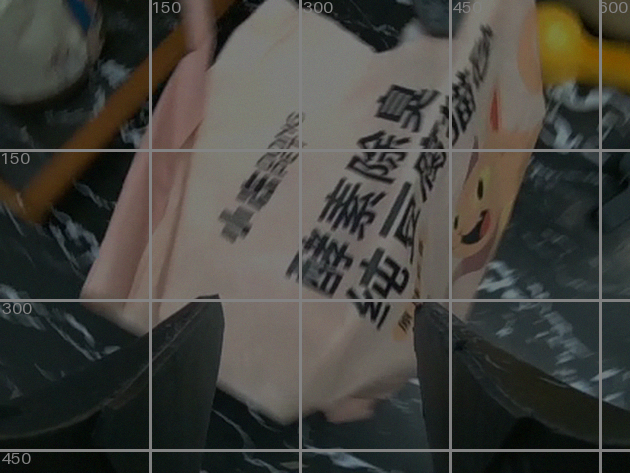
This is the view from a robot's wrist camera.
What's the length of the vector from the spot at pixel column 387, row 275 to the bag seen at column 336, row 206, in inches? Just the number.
1.4
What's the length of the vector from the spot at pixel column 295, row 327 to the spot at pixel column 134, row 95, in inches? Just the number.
11.7
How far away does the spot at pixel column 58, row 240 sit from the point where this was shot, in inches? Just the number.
17.2
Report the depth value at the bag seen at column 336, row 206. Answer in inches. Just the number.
9.4
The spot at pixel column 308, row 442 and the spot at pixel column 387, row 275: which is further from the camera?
spot at pixel column 308, row 442
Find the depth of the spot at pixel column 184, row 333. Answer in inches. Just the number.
4.4
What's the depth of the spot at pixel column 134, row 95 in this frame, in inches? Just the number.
17.5
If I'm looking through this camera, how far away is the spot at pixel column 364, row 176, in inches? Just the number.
9.5
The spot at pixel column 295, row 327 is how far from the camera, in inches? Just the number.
8.7
